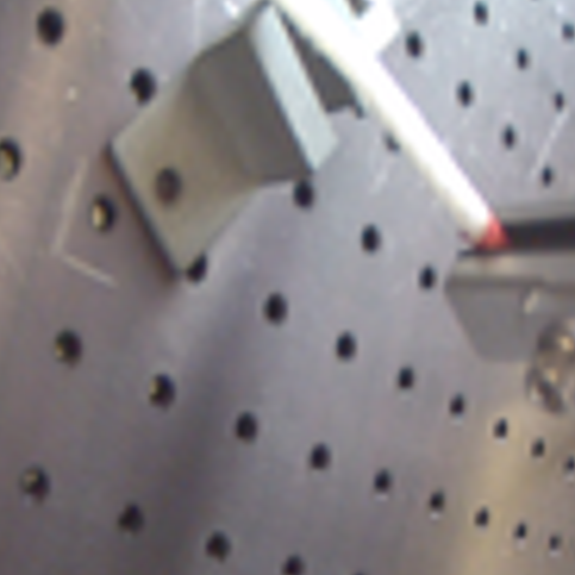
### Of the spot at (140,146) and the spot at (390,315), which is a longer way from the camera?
The spot at (390,315).

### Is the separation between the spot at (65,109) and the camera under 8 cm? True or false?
False.

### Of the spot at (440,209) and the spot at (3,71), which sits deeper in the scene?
The spot at (440,209).

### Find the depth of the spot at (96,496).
14.5 cm.

